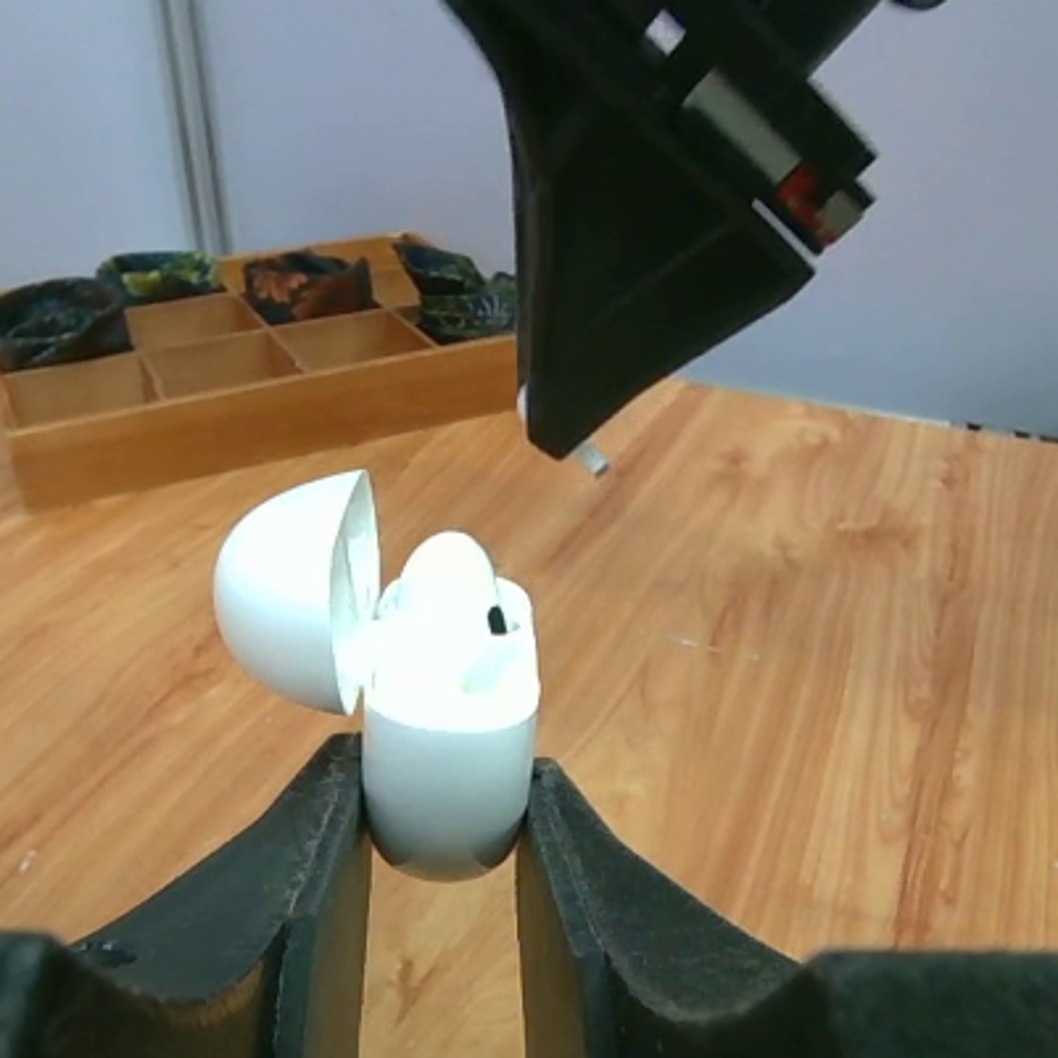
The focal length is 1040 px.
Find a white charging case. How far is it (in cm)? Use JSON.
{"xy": [307, 618], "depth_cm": 11.1}
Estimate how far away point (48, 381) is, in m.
0.618
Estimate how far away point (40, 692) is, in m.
0.446
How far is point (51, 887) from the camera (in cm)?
35.9
